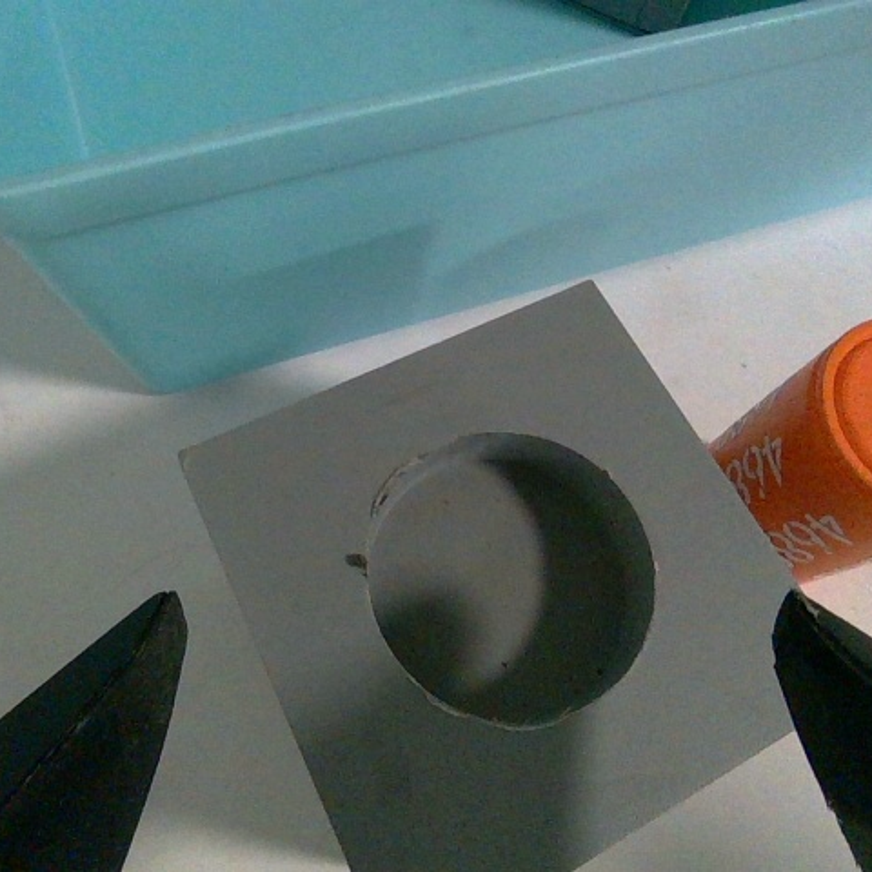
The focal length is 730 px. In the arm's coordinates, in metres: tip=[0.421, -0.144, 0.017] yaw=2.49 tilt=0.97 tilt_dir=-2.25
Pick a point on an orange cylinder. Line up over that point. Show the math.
Orange cylinder: pixel (865, 445)
Where the gripper would land: (438, 638)
Gap right in the picture ≈ 0.081 m
Gap up in the picture ≈ 0.035 m
Picture right, in the arm's axes = (cos(yaw), sin(yaw)) = (cos(2.49), sin(2.49)) = (-0.795, 0.606)
Picture up, in the arm's axes = (-sin(yaw), cos(yaw)) = (-0.606, -0.795)
Move = gap right × picture right + gap up × picture up = 0.081 × (-0.795, 0.606) + 0.035 × (-0.606, -0.795) = (-0.086, 0.021) m
Goal = tip + move = (0.421, -0.144) + (-0.086, 0.021) = (0.335, -0.123) m
Distance to move = √((-0.086)² + 0.021²) = 0.089 m
Lined up before the move (within 0.02 m)? 0.089 ≥ 0.02, so no
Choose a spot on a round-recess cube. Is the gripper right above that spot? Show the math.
Round-recess cube: pixel (618, 426)
Where the gripper would land: (438, 638)
Gap right in the picture ≈ 0.032 m
Gap up in the picture ≈ 0.037 m
Picture right, in the arm's axes = (cos(yaw), sin(yaw)) = (cos(2.49), sin(2.49)) = (-0.795, 0.606)
Picture up, in the arm's axes = (-sin(yaw), cos(yaw)) = (-0.606, -0.795)
Move = gap right × picture right + gap up × picture up = 0.032 × (-0.795, 0.606) + 0.037 × (-0.606, -0.795) = (-0.048, -0.010) m
Goal = tip + move = (0.421, -0.144) + (-0.048, -0.010) = (0.373, -0.154) m
Distance to move = √((-0.048)² + (-0.010)²) = 0.049 m
Lined up (within 0.02 m)? 0.049 ≥ 0.02, so no
